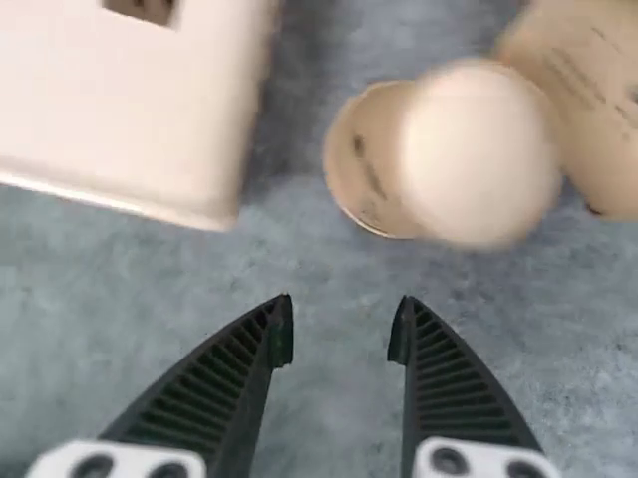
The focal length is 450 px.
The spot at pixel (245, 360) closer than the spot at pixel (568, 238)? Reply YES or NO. YES
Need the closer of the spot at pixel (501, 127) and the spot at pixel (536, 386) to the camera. The spot at pixel (501, 127)
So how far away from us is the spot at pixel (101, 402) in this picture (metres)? Roughly 0.228 m
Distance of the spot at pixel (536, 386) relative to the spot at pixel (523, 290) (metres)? Roughly 0.056 m
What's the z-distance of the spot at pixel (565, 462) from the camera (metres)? Roughly 0.255 m
